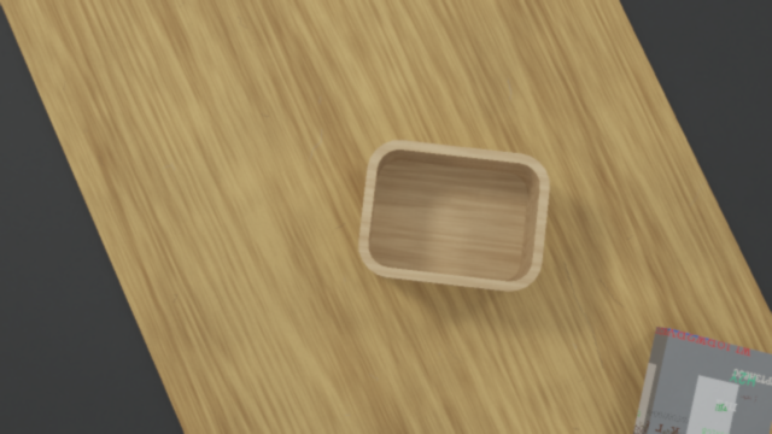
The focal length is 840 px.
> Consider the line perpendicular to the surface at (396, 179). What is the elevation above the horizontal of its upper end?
90 degrees.
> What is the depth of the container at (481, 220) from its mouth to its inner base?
0.029 meters.
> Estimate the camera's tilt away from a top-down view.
4 degrees.
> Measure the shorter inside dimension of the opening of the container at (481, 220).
0.046 meters.
